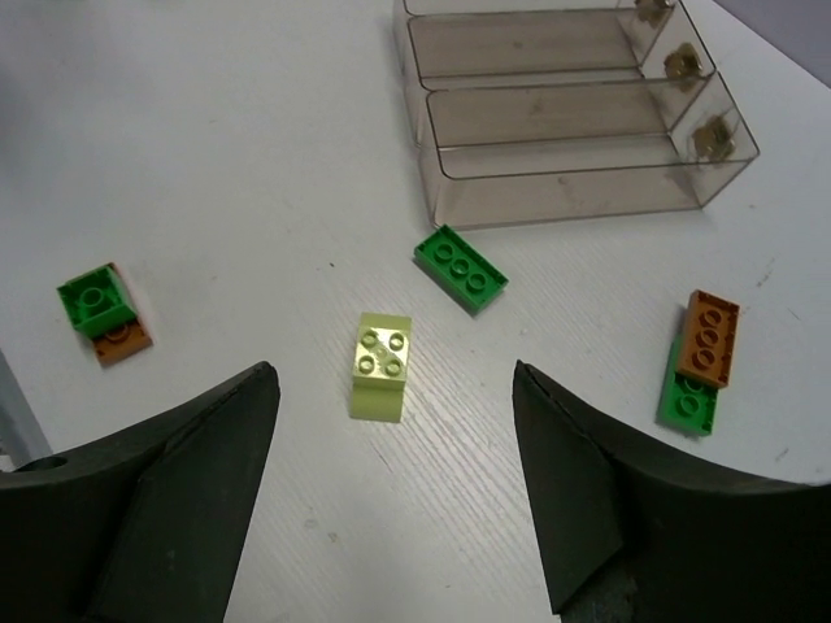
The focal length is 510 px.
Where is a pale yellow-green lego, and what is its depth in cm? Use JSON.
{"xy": [382, 351], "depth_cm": 30.1}
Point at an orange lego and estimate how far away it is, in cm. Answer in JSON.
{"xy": [710, 323], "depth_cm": 34.6}
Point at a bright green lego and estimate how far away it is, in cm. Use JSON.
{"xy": [688, 401], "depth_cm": 33.7}
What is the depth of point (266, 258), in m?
0.364
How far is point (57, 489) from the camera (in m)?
0.058
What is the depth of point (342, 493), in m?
0.305
